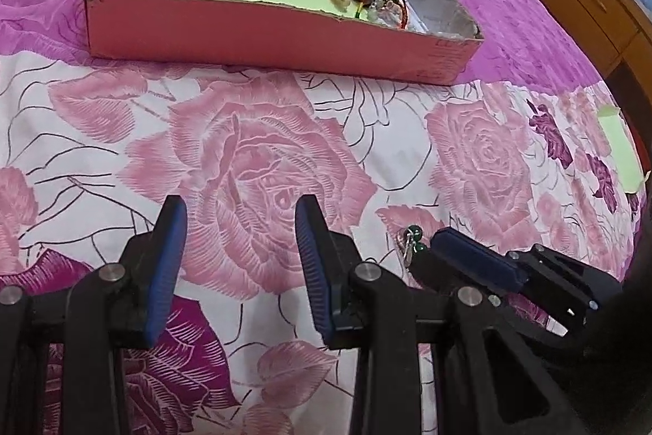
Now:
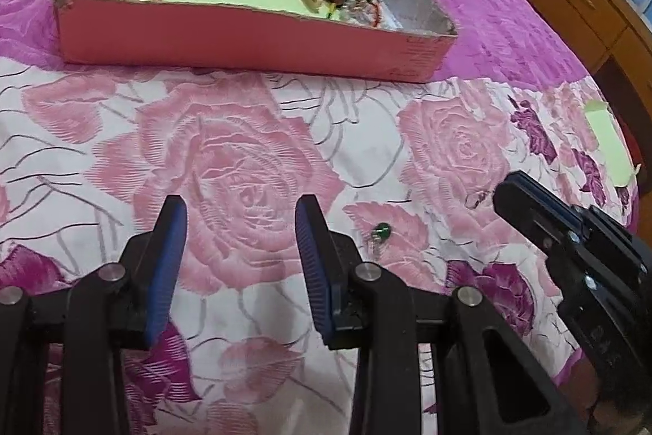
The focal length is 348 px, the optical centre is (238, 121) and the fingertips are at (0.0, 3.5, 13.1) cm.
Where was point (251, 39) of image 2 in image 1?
[286, 38]
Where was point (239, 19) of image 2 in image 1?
[270, 17]
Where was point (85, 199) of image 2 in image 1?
[118, 202]
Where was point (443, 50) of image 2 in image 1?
[468, 53]
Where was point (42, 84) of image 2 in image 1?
[69, 79]
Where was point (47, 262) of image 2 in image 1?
[80, 268]
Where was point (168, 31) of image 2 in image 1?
[199, 27]
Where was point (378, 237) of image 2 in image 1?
[413, 241]
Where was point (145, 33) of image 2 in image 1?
[176, 28]
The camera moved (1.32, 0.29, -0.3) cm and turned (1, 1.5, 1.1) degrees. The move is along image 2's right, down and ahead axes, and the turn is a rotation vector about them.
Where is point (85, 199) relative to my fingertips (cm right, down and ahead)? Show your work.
Same point in image 1: (118, 202)
Lens distortion: too large to triangulate
Estimated depth: about 13.3 cm
Right of the camera: about -6.4 cm
Down from the camera: about 3.3 cm
Offset = (right, down, depth) - fingertips = (-6.4, 3.3, 13.3) - (0.0, 3.5, 13.1) = (-6.4, -0.2, 0.2) cm
Is that point where the fingertips would close? no
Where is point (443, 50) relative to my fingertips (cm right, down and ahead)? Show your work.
Same point in image 1: (468, 53)
Lens distortion: too large to triangulate
Estimated depth: about 22.2 cm
Right of the camera: about 15.2 cm
Down from the camera: about -5.3 cm
Offset = (right, down, depth) - fingertips = (15.2, -5.3, 22.2) - (0.0, 3.5, 13.1) = (15.2, -8.8, 9.1) cm
Is that point where the fingertips would close? no
